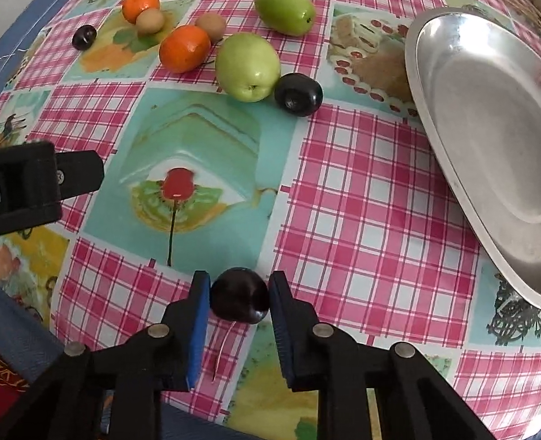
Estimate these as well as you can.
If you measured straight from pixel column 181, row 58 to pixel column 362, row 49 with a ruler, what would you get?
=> 13.1 centimetres.
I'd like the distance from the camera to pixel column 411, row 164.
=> 14.5 centimetres.
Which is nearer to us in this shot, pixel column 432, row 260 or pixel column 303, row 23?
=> Pixel column 432, row 260.
